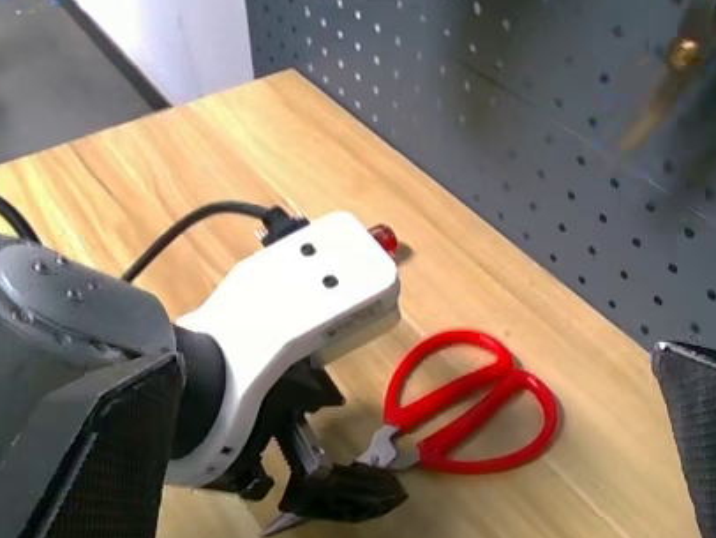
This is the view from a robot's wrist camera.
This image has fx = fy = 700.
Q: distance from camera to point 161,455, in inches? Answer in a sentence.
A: The distance from the camera to point 161,455 is 3.6 inches.
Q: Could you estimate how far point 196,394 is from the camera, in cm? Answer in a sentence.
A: From the viewpoint of this photo, point 196,394 is 23.7 centimetres away.
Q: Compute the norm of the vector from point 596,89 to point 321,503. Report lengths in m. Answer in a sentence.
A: From point 596,89 to point 321,503 it is 0.255 metres.
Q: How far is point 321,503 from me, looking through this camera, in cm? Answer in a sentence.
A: In camera coordinates, point 321,503 has a depth of 29.0 centimetres.
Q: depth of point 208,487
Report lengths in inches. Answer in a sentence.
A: Seen from the camera, point 208,487 lies at a depth of 10.7 inches.
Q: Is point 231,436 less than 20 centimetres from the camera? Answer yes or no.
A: No
